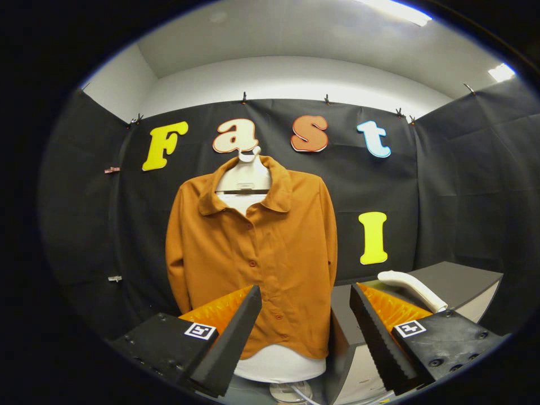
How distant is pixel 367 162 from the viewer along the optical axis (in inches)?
35.07

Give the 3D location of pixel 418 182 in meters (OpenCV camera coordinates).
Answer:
(0.917, -0.161, 0.873)

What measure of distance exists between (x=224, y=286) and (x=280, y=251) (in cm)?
17.2

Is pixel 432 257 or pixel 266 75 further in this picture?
pixel 266 75

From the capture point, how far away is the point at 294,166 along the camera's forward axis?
891mm

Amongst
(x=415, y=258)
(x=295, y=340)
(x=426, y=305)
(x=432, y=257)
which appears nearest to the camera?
(x=426, y=305)

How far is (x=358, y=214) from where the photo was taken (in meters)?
0.855

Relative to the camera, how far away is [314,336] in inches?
12.85

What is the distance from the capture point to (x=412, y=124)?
958 millimetres

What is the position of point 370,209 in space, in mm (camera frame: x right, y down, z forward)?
(523, 39, 857)

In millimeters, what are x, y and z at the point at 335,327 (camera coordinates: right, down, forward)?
(132, 328, 308)

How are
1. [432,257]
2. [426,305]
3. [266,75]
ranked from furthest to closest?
1. [266,75]
2. [432,257]
3. [426,305]

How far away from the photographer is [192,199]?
1.448 feet

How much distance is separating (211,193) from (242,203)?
0.078 m

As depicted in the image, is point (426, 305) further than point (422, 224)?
No

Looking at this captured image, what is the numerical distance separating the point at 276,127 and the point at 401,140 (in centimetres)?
81.5

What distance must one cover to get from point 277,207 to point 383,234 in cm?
74.7

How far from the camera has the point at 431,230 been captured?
0.779 m

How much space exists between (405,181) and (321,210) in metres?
0.823

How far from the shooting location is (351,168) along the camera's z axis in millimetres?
890

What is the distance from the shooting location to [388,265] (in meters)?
0.807

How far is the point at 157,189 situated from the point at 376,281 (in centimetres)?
107.2
